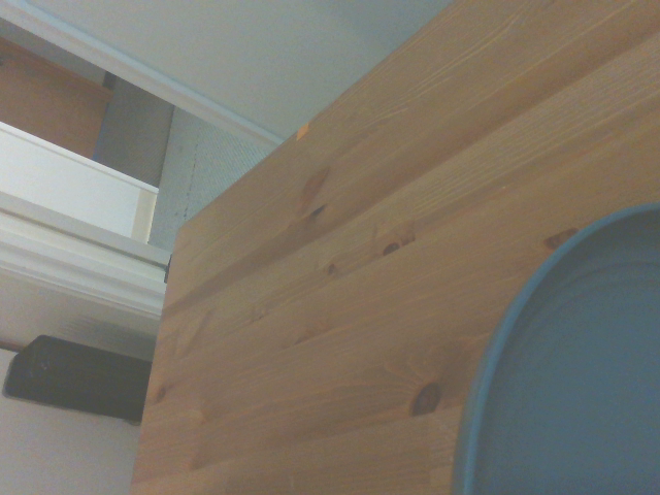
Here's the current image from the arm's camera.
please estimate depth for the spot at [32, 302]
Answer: 1.940 m
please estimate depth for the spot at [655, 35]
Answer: 0.379 m
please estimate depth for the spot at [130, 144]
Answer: 4.428 m
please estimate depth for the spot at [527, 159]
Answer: 0.428 m
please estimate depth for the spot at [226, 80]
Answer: 1.074 m
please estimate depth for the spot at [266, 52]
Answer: 1.020 m
